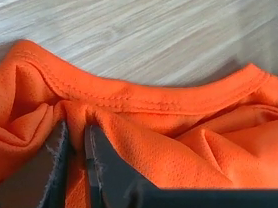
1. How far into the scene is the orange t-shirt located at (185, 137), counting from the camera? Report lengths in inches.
Roughly 7.1 inches from the viewpoint.
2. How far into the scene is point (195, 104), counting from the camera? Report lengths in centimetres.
About 19.3 centimetres from the camera.
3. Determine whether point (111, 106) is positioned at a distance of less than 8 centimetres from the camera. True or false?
false
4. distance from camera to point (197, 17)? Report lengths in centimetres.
I'd say 19.9 centimetres.
